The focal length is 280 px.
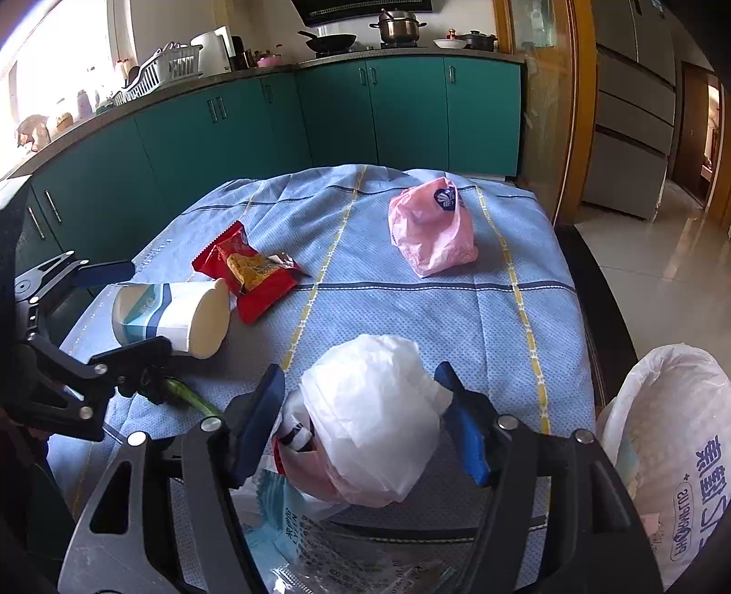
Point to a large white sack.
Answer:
[663, 448]

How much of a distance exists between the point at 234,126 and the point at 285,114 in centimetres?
44.7

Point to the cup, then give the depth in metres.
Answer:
[174,315], 0.144 metres

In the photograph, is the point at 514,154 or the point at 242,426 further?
the point at 514,154

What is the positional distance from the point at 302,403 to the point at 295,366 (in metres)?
0.081

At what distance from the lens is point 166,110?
1.901 ft

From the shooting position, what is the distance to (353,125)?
141.8cm

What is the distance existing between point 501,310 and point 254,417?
16.8 centimetres

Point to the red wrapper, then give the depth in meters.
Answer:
(247, 274), 0.206 meters

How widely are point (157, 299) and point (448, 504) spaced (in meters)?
0.209

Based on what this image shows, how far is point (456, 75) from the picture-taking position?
1.075m

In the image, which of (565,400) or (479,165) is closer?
(565,400)

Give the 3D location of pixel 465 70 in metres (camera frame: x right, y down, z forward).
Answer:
(0.537, -1.175, 1.038)

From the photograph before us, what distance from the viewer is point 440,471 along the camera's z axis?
0.115 meters

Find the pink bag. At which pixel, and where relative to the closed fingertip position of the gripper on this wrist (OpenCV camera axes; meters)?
(430, 229), offset (0.049, -0.086, 0.069)

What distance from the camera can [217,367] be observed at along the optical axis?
17.6 cm

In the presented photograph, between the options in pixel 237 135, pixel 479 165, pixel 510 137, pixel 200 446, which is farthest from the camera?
pixel 479 165

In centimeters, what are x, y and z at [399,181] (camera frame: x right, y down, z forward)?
(5.0, -15.3, 35.2)

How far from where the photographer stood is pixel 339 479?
0.077 metres

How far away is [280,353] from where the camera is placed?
0.588 feet

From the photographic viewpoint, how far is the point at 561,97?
2.177 ft
